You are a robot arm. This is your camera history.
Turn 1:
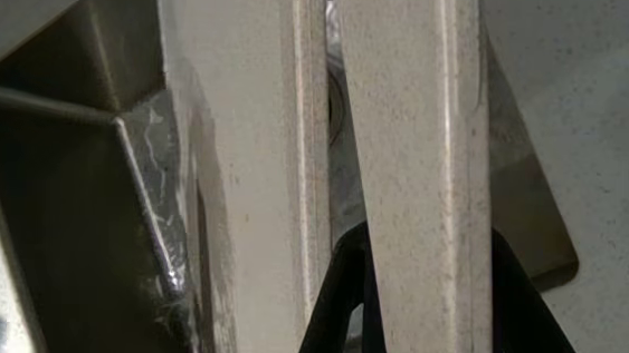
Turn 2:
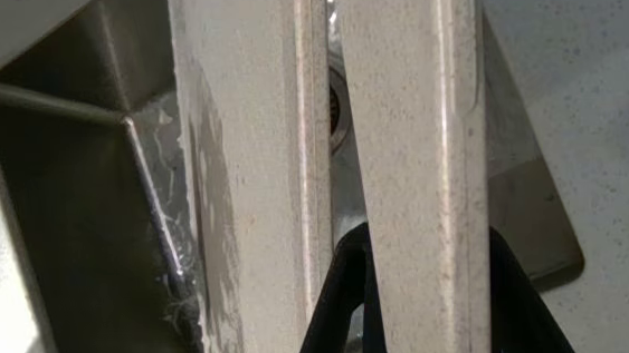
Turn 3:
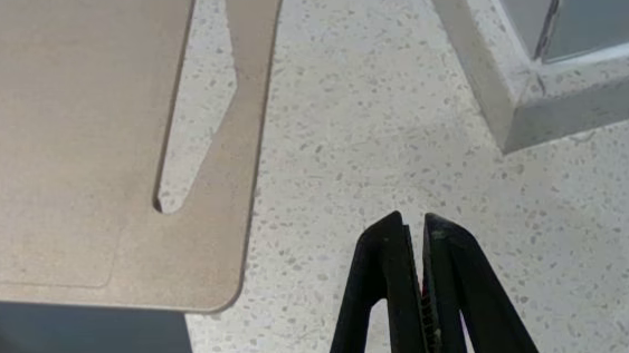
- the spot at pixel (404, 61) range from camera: 39.8 centimetres
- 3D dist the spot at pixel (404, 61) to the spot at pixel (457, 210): 9.3 centimetres
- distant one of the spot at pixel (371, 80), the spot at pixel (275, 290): the spot at pixel (371, 80)
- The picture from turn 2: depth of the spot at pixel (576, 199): 48.4 centimetres
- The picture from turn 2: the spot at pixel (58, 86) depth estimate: 84.5 centimetres
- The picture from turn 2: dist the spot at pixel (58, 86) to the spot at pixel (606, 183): 62.3 centimetres
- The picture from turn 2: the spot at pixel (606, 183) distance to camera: 47.5 centimetres
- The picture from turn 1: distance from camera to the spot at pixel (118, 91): 89.7 centimetres
